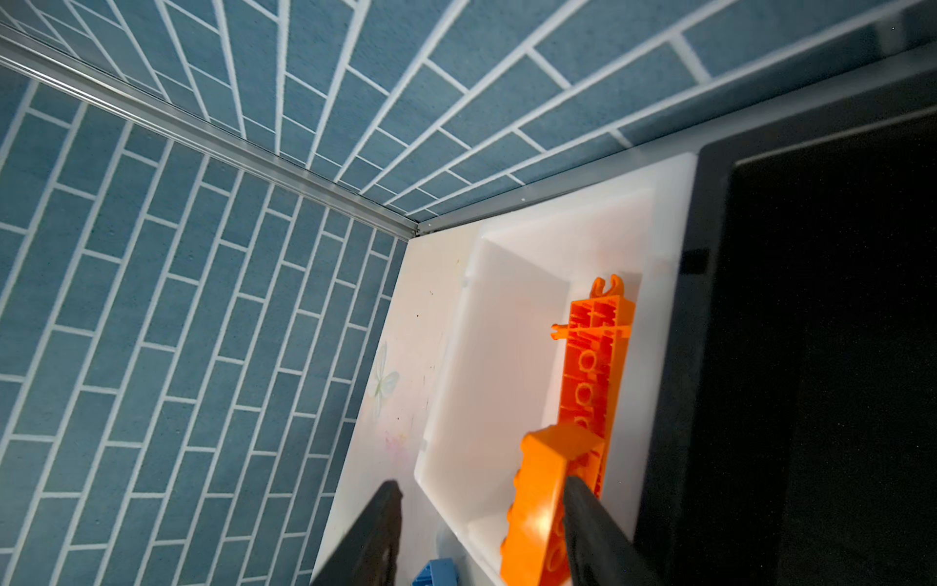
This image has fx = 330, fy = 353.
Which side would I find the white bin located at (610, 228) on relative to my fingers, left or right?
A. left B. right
B.

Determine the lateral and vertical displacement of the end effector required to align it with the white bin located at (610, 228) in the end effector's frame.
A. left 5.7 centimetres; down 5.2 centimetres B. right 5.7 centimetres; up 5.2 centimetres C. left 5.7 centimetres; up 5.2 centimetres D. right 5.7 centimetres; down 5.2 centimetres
B.

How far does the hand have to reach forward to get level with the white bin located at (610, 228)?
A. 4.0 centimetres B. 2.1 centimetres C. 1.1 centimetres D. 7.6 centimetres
D.

